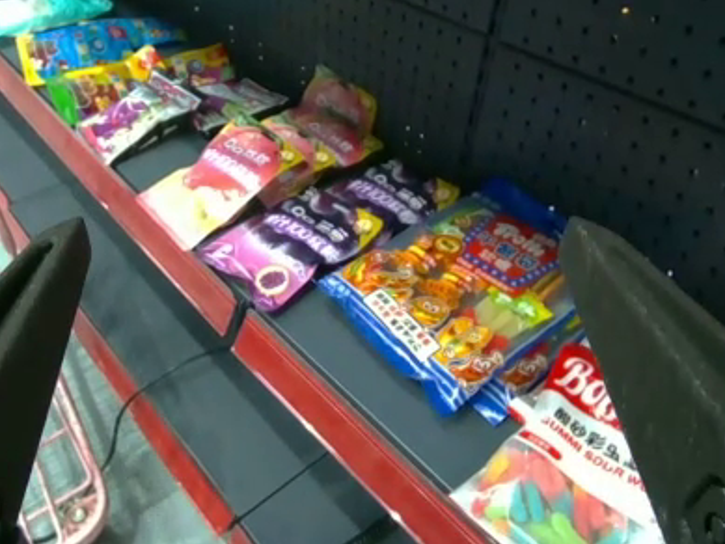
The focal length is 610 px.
- depth check: the spot at (34, 421) vs the spot at (442, 386), which is farther
- The spot at (442, 386), by depth.
- Say the depth of the spot at (314, 427).
- Estimated at 51.0 cm.
- Distance of the spot at (632, 40) relative to the spot at (442, 386)?
- Just about 30.8 cm.
- what depth is the spot at (632, 40) at
- 51.1 cm.
- Checking: how far is the spot at (103, 455) from my camera right now?
- Estimated at 94.0 cm.
- How far from the camera would you say the spot at (670, 101) is?
- I'd say 51.6 cm.
